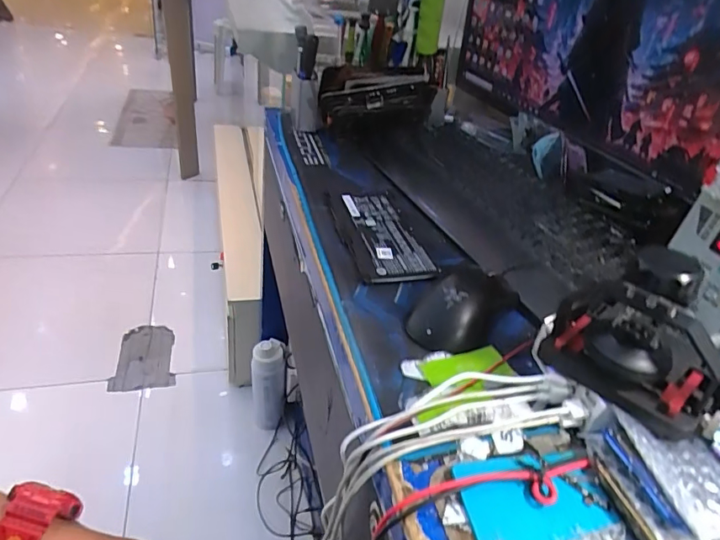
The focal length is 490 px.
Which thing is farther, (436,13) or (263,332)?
(263,332)

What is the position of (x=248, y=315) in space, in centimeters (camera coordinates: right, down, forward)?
(-28.6, 11.7, 125.3)

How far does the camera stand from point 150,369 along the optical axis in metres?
1.401

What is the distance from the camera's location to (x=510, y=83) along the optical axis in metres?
0.838

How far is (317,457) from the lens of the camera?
110.0 centimetres

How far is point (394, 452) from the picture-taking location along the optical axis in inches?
13.23

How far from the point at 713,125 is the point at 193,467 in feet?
5.786

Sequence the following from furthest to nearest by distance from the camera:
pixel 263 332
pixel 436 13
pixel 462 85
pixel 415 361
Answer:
1. pixel 263 332
2. pixel 462 85
3. pixel 436 13
4. pixel 415 361

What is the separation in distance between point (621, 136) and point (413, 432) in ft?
1.692

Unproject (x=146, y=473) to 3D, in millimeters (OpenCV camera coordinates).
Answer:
(-758, 723, 1739)

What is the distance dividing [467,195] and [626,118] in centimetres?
23.1

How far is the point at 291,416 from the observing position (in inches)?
48.24

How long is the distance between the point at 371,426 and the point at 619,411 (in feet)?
0.569

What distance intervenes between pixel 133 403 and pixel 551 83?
128.5 cm

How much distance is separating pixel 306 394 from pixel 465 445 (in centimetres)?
81.6

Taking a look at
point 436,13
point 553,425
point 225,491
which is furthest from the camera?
point 225,491

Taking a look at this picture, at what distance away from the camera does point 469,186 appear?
2.104ft

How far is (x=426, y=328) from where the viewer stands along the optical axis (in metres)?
0.424

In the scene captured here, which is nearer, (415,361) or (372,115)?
(415,361)

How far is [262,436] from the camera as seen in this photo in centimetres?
149.8

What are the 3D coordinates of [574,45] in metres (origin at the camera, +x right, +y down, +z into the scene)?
(0.308, -0.323, 0.705)

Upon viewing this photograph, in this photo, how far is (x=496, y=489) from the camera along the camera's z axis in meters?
0.316

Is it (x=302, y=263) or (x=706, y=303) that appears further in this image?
(x=302, y=263)
